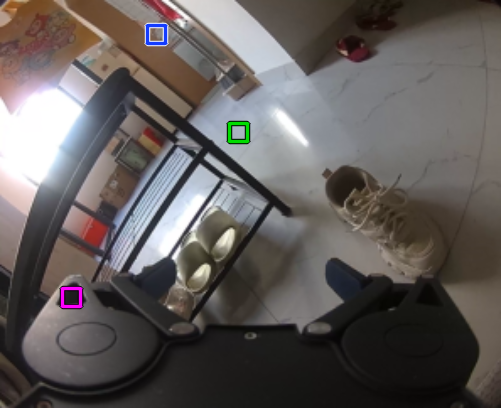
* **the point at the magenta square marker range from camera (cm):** 6.5
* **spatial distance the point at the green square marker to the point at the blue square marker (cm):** 222.6
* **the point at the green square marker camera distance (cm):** 109.0
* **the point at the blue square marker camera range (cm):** 202.2
